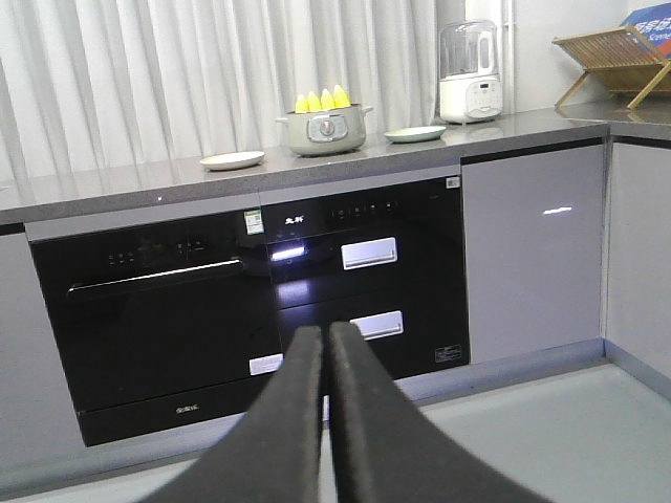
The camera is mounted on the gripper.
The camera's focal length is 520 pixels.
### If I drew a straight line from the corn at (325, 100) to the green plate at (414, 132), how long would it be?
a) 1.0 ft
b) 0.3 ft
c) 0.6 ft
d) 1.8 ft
a

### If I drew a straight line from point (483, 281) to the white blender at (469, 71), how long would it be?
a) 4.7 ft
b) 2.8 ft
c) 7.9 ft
b

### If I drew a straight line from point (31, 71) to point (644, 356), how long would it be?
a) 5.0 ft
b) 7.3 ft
b

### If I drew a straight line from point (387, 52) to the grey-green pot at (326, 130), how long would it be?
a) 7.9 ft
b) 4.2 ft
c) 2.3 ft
c

